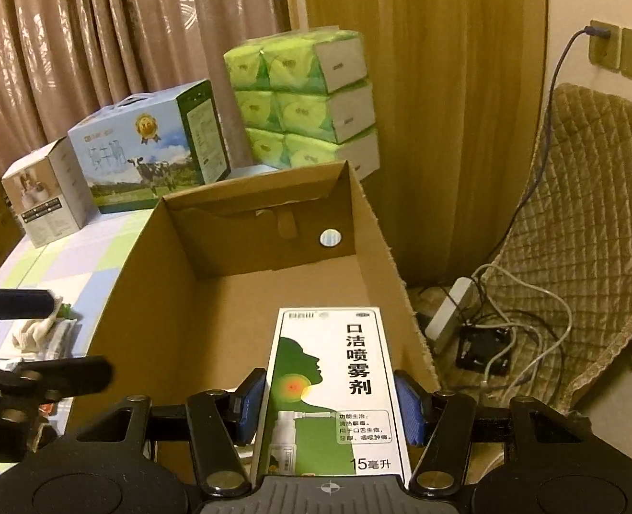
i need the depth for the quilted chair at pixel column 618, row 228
42.0 centimeters
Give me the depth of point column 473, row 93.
64.8 centimeters
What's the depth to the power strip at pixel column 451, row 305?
70.2 centimeters
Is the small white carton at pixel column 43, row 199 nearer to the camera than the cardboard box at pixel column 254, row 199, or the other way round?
the cardboard box
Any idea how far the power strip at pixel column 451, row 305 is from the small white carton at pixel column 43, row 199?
87.6 centimeters
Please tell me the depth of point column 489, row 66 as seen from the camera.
61.0 centimeters
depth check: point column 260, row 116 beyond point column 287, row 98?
yes
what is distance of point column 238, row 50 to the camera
56.7 centimeters
